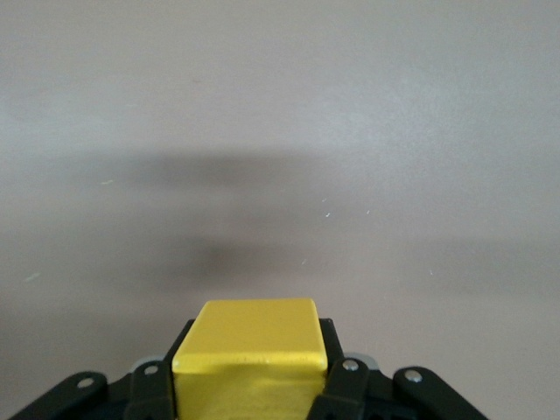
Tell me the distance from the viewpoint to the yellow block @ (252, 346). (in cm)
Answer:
approximately 11.4 cm
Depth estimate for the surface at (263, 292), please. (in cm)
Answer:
approximately 32.6 cm
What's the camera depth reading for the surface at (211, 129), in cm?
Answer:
approximately 30.0 cm
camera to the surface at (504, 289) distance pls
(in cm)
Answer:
approximately 31.3 cm
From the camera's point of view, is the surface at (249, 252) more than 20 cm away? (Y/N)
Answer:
Y
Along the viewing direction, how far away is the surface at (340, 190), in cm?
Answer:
approximately 30.4 cm
